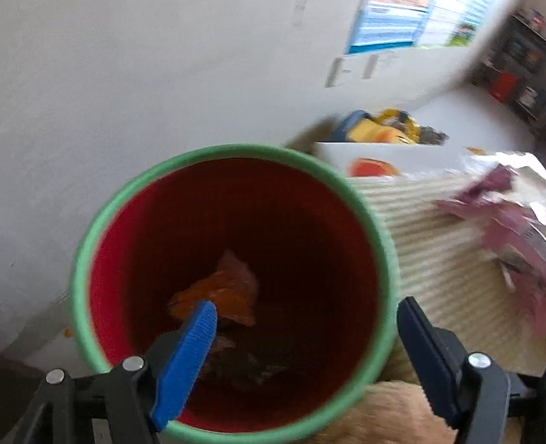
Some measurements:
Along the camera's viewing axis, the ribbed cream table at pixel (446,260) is 26.7 cm out.
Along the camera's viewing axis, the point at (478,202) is 28.1 cm out.
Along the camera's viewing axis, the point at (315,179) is 26.1 cm out.
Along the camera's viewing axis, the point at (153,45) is 32.4 cm out.
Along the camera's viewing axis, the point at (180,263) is 33.7 cm out.
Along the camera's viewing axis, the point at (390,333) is 18.8 cm out.
